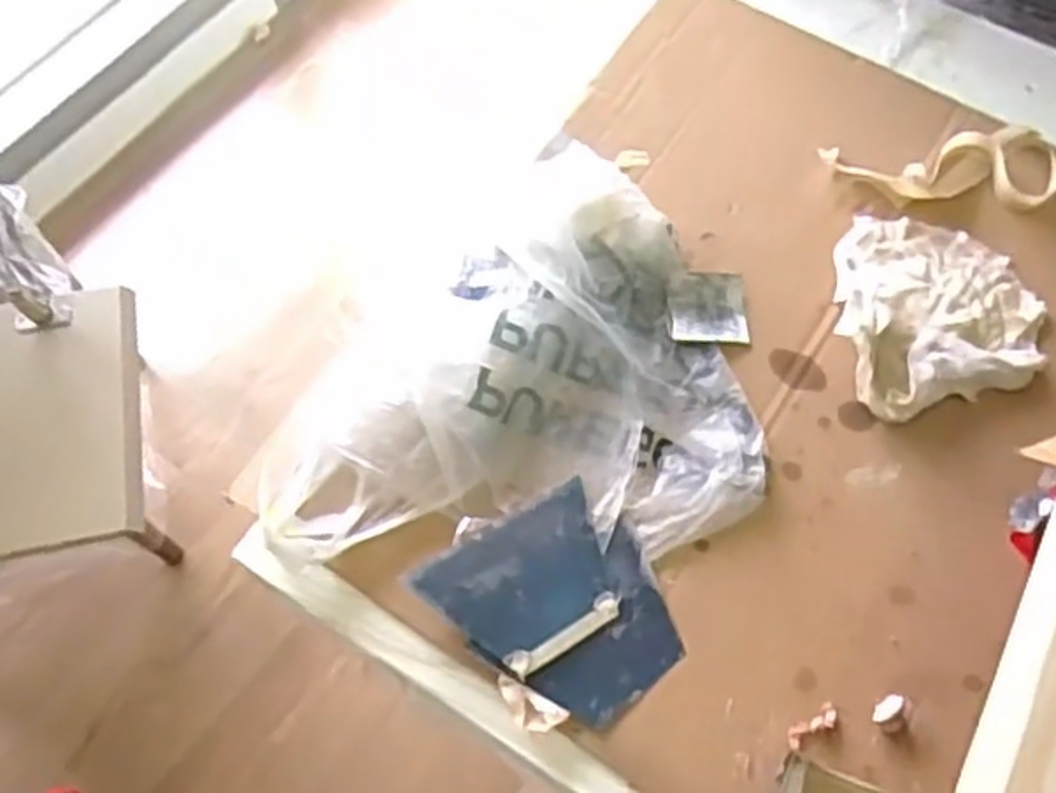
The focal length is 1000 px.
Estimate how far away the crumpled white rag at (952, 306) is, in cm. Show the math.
Edges: (837, 321), (1045, 321)
Physical span ≈ 15.6 cm
Span in pixels = 1045 - 837 = 208 px
Depth = focal length × physical span / span in pixels = 1000 × 15.6 / 208 = 75.0 cm
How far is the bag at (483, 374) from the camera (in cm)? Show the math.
Edges: (262, 463), (767, 463)
Physical span ≈ 37.2 cm
Span in pixels = 767 - 262 = 505 px
Depth = focal length × physical span / span in pixels = 1000 × 37.2 / 505 = 73.7 cm
